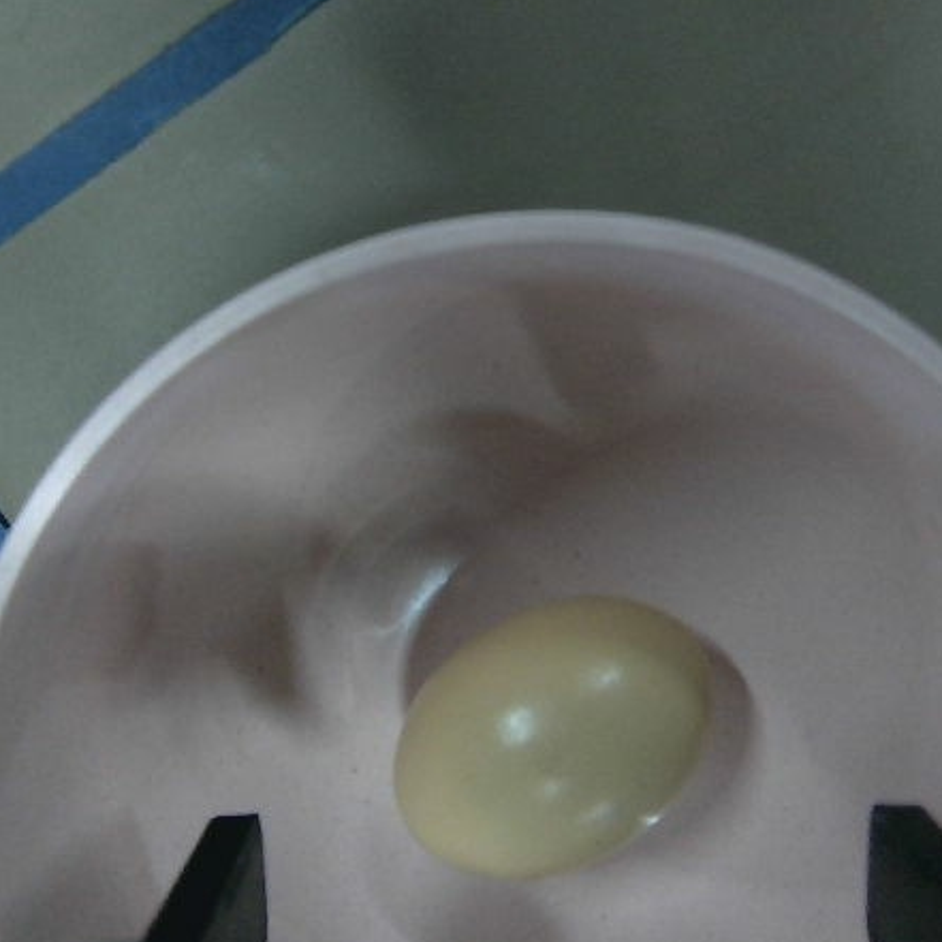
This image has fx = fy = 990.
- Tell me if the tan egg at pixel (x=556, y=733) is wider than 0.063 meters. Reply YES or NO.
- NO.
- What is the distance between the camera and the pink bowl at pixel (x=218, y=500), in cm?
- Its depth is about 15.0 centimeters.
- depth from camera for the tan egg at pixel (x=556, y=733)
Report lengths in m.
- 0.161 meters.
